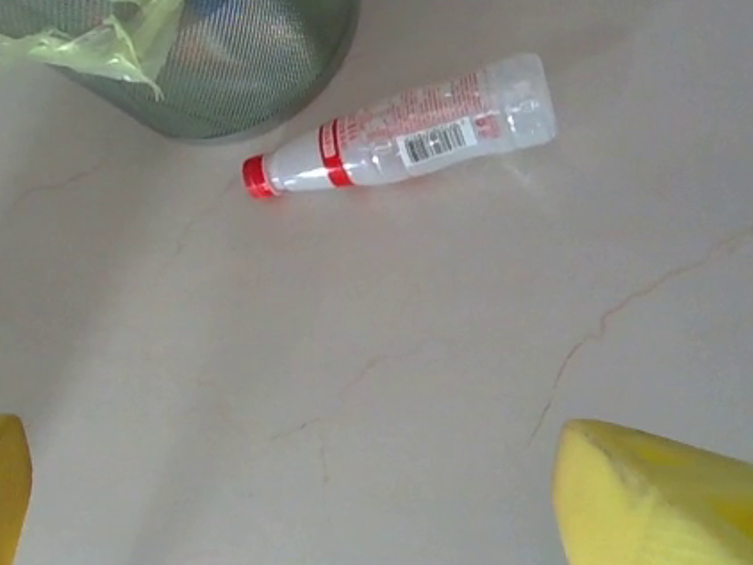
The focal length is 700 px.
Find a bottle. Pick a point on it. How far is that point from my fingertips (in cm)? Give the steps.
Where the fingertips would meet: at (292, 452), depth ≈ 9.4 cm
Bottle: at (402, 131), depth ≈ 42.6 cm
Ahead = object depth − fingertip depth = 42.6 − 9.4 = 33.2 cm
Right of the fingertips ≈ 7.2 cm
Down from the fingertips ≈ -7.6 cm
Distance = √(ahead² + right² + down²) = √(33.2² + 7.2² + (-7.6)²) = 34.8 cm
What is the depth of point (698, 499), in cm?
7.0
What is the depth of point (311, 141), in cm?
45.7
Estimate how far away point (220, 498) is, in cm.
45.0
